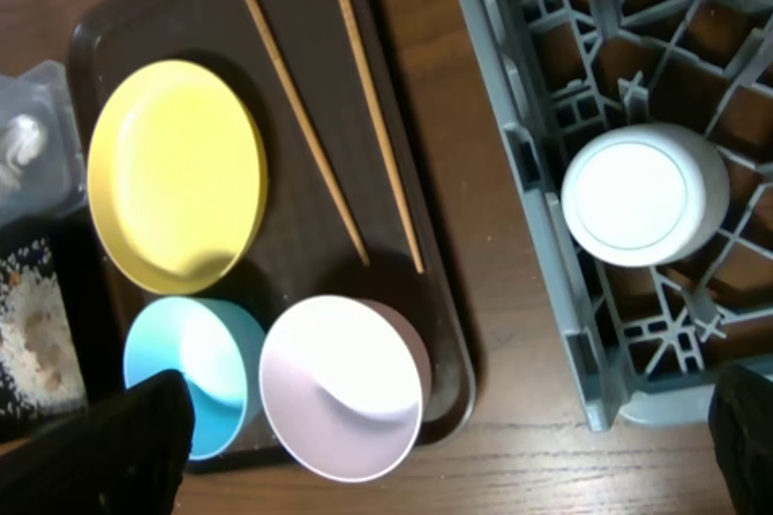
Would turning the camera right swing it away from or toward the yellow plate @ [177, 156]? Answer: Away from
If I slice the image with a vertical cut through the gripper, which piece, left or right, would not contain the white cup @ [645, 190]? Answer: Left
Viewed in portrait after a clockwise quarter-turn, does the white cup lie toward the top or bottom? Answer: Bottom
